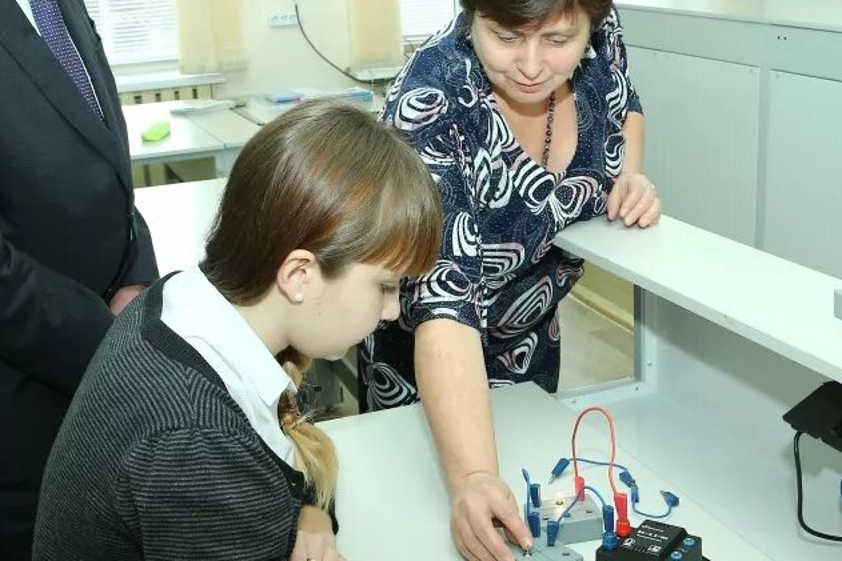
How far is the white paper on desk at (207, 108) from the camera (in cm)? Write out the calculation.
Edge pixels: (169, 110), (236, 103)
Real span ≈ 26.0 cm
Apparent span = √((236 − 169)² + (110 − 103)²) = 67 px
Focal length ≈ 1150 px
Depth = focal length × real span / apparent span = 1150 × 26.0 / 67 = 446.3 cm
